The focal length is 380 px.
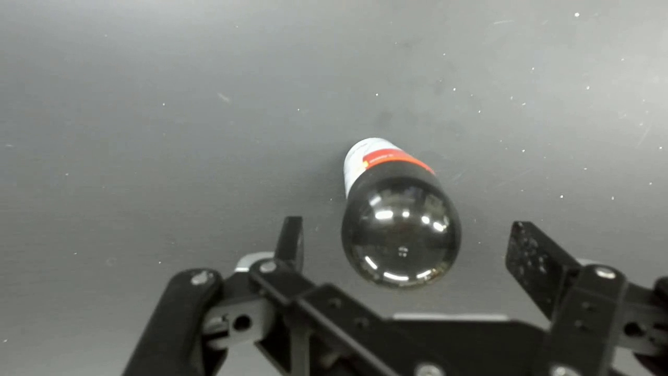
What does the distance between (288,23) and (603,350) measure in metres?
0.30

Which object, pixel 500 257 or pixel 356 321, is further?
pixel 500 257

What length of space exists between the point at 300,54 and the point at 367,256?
201mm

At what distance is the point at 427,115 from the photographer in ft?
1.07

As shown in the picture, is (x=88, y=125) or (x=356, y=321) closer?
(x=356, y=321)

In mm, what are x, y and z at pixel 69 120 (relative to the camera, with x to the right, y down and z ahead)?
(-229, -60, 330)

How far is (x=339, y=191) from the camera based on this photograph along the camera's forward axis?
1.124 ft

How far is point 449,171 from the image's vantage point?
13.30 inches

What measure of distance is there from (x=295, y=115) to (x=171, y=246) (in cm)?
16.8

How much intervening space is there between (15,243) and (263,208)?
23.4 cm

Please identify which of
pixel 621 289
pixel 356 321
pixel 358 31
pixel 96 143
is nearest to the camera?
pixel 356 321

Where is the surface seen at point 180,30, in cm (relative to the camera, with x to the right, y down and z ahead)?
(-12.7, -13.1, 31.3)

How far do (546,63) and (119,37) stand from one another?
353 millimetres

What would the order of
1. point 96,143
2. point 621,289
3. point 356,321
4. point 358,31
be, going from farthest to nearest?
point 96,143 → point 358,31 → point 621,289 → point 356,321

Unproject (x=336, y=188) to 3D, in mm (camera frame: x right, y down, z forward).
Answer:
(0, -2, 342)

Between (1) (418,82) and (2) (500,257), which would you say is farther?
(2) (500,257)

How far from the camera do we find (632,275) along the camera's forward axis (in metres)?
0.36

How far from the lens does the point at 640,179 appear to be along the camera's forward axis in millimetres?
339

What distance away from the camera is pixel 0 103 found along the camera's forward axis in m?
0.33

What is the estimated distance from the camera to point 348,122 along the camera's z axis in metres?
0.33

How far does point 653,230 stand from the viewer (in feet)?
1.14

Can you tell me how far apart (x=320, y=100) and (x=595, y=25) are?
231 mm

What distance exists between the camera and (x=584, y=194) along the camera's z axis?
13.46 inches
